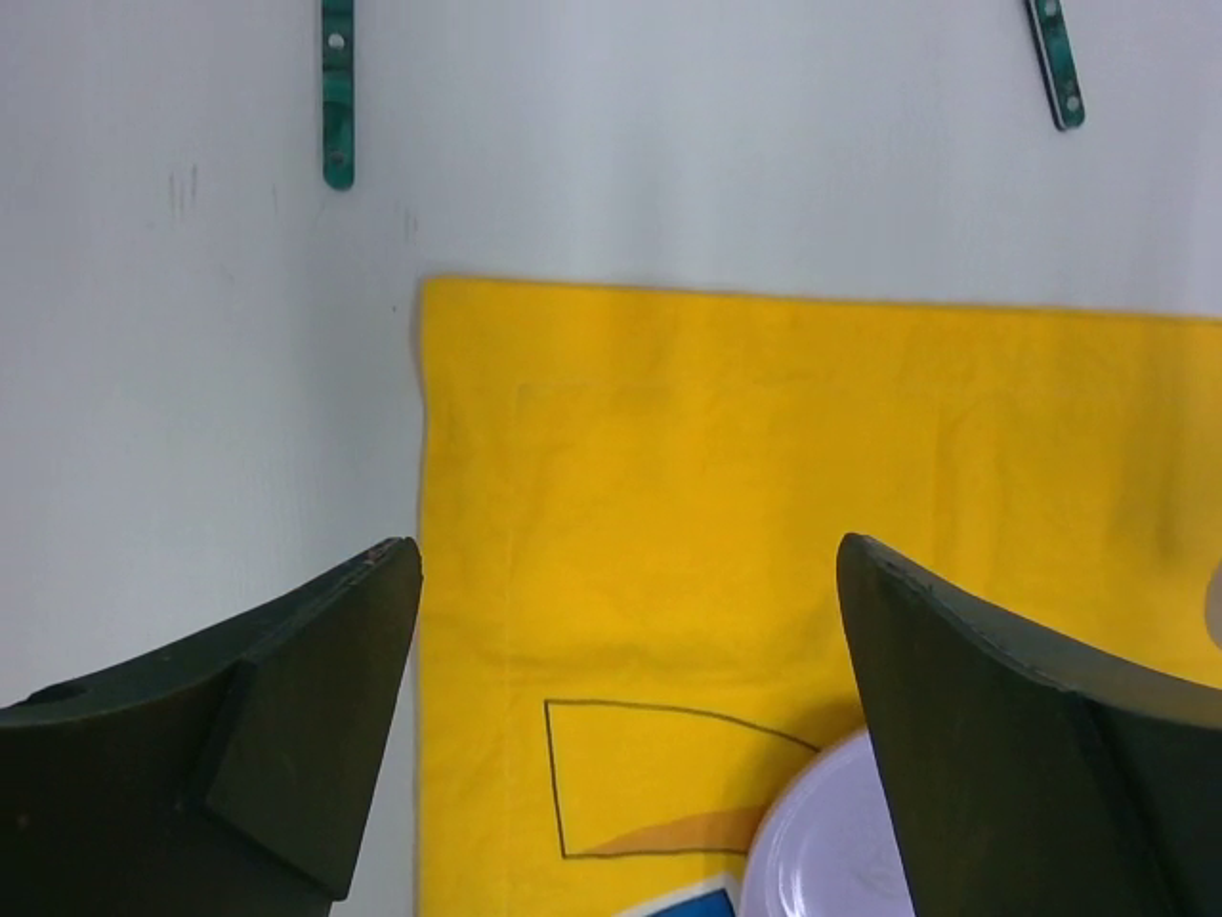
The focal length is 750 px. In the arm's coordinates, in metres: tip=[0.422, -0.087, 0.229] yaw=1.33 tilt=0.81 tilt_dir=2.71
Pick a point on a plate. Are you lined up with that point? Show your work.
Plate: at (825, 854)
Spot straight below the gripper: (544, 468)
Offset right in the picture: about 0.150 m
Offset up in the picture: about -0.213 m
Picture right, in the arm's axes = (cos(yaw), sin(yaw)) = (cos(1.33), sin(1.33)) = (0.238, 0.971)
Picture up, in the arm's axes = (-sin(yaw), cos(yaw)) = (-0.971, 0.238)
Move = offset right * picture right + offset up * picture up = 0.150 * (0.238, 0.971) + (-0.213) * (-0.971, 0.238) = (0.243, 0.095) m
Target = tip + move = (0.422, -0.087) + (0.243, 0.095) = (0.665, 0.008) m
Length of the move = sqrt(0.243^2 + 0.095^2) = 0.261 m
Lined up (within 0.02 m)? 0.261 >= 0.02, so no
